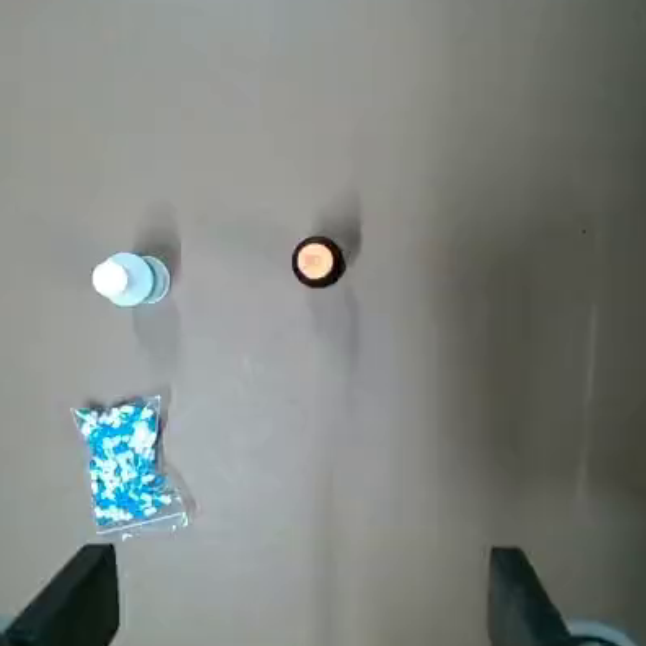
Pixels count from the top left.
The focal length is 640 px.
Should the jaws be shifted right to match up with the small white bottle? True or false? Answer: False
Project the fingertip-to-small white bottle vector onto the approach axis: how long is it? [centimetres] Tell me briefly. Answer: Around 38.3 cm to go.
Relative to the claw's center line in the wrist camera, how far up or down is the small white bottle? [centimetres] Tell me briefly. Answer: Around 6.4 cm up, I think.
